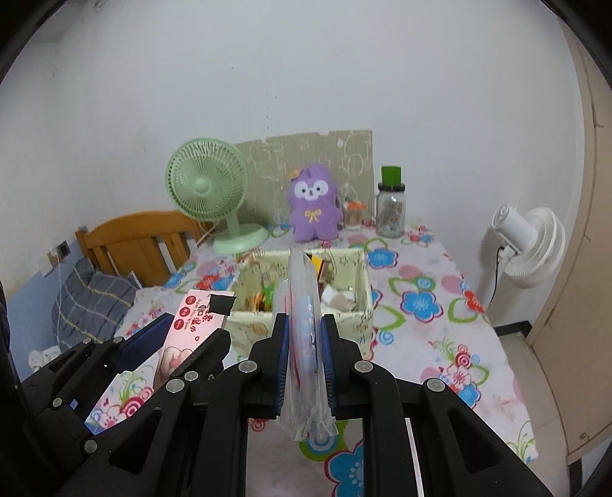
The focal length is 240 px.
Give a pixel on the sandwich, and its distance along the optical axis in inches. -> The camera can't see the sandwich from here.
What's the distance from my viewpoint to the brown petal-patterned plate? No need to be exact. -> I don't see the brown petal-patterned plate anywhere in the frame.
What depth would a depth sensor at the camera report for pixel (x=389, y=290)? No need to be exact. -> About 17 inches
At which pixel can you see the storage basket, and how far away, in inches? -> (x=355, y=321), 10 inches
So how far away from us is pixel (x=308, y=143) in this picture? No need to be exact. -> About 25 inches
